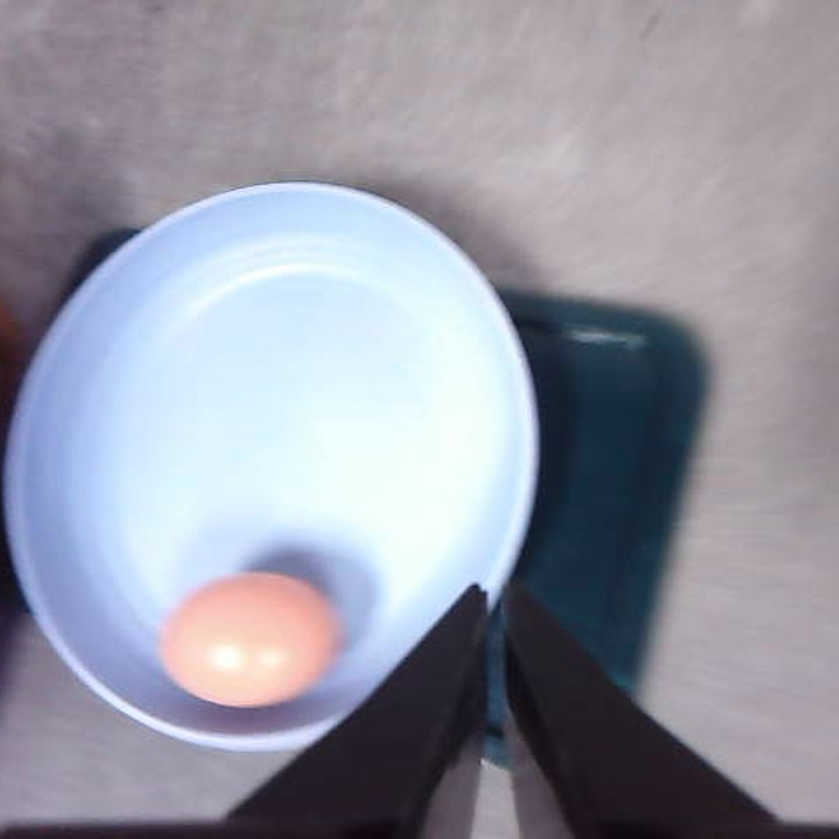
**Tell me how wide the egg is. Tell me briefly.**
Somewhere near 0.059 meters.

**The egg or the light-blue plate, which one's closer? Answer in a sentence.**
The egg is nearer.

